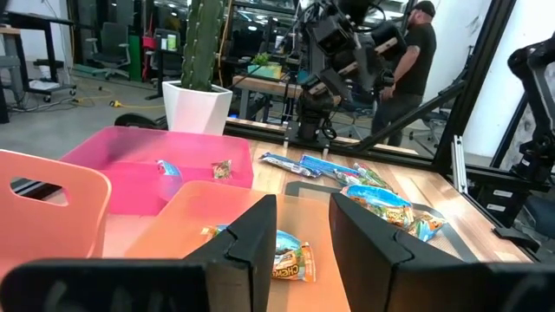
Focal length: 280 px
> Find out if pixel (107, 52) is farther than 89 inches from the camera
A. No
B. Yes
B
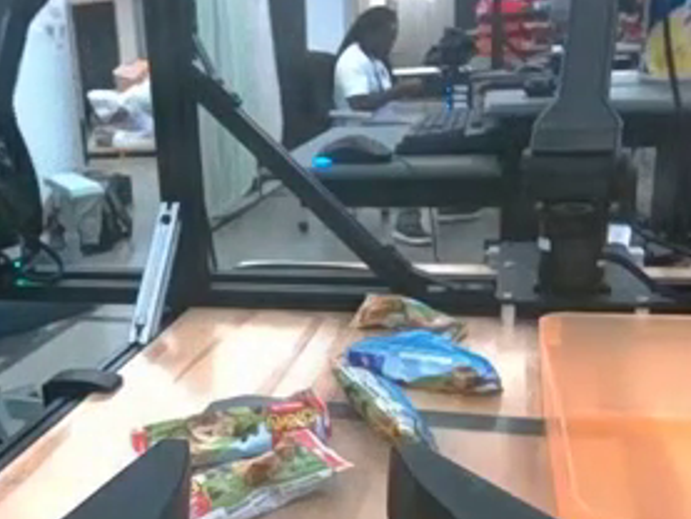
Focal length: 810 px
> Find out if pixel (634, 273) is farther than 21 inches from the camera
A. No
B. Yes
B
